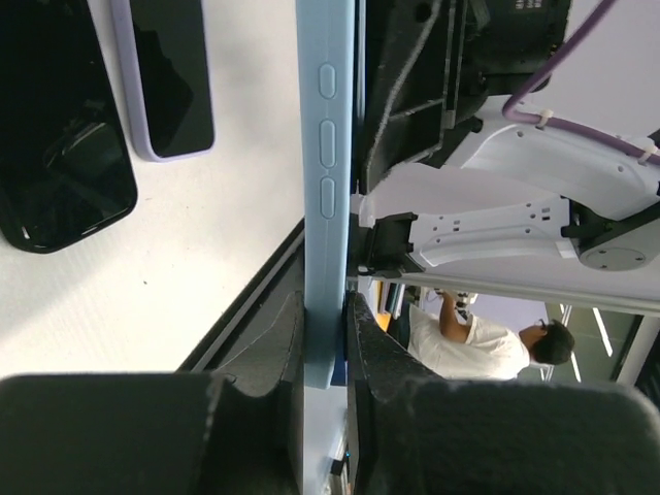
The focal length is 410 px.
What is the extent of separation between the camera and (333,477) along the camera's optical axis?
80.6cm

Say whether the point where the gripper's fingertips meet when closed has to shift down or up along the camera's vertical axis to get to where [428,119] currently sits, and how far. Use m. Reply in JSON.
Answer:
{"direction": "up", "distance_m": 0.086}

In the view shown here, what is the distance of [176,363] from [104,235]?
0.12m

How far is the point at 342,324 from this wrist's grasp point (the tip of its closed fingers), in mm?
23

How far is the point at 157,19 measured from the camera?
0.800 feet

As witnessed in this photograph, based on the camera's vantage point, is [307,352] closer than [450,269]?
Yes

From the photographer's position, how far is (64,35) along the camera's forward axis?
190 millimetres

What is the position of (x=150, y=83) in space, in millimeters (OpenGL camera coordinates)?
(-111, 104, -244)

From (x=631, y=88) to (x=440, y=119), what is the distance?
25.84 inches

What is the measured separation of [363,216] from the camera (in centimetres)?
84.0

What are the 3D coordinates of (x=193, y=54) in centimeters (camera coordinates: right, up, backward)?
(-9.6, 13.8, -27.7)

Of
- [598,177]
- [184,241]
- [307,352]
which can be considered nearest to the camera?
[307,352]

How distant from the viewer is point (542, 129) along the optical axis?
1.080 feet

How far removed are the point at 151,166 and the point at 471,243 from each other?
374mm

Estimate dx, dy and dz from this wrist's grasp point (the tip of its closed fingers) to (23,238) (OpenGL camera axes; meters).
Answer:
(-0.141, 0.024, -0.035)

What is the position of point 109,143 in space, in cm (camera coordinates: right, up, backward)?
(-12.3, 6.1, -22.1)

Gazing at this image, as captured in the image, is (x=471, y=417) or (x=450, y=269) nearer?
(x=471, y=417)

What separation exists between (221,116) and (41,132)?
6.50 inches

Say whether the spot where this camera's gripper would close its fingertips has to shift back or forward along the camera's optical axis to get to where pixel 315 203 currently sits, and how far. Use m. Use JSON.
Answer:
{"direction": "back", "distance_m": 0.042}

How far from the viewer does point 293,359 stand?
9.1cm

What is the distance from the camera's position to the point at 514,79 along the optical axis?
27.1 cm

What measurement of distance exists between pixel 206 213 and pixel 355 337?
10.21 inches

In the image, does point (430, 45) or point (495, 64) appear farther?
point (495, 64)

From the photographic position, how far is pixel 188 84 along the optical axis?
276mm

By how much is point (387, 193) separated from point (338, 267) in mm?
806

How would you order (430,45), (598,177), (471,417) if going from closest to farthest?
(471,417)
(430,45)
(598,177)

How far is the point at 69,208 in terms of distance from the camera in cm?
20.3
